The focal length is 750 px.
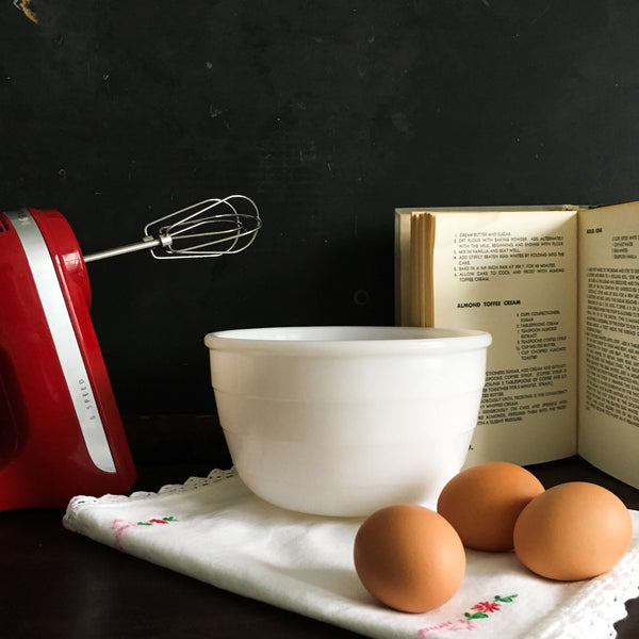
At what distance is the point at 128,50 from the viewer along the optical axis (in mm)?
860

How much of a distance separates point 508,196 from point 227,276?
1.14 feet

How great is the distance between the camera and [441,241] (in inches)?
29.7

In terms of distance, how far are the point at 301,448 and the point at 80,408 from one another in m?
0.23

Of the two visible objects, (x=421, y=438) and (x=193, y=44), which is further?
(x=193, y=44)

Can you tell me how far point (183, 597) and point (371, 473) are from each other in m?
0.17

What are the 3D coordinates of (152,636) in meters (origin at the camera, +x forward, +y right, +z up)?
(0.45, -0.10, -0.19)

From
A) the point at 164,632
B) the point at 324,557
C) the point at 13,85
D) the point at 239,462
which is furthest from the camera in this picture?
the point at 13,85

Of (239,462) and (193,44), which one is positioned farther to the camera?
(193,44)

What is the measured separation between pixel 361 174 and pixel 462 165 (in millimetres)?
121

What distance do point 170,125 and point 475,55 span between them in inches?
14.4

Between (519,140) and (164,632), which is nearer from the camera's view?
(164,632)

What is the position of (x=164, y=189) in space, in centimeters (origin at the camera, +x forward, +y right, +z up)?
(87, -18, 15)

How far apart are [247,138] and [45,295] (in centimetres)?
32

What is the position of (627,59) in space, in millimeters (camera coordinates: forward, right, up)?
(880, 364, 307)

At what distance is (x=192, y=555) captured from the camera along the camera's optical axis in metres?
0.54

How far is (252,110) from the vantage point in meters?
0.87

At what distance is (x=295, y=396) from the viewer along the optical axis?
1.94 feet

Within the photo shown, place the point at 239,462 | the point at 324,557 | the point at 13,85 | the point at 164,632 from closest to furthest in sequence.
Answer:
the point at 164,632, the point at 324,557, the point at 239,462, the point at 13,85

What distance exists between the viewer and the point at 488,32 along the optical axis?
0.88 m

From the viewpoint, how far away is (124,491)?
716 mm

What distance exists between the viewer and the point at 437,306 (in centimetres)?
76

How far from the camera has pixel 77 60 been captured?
0.86 m
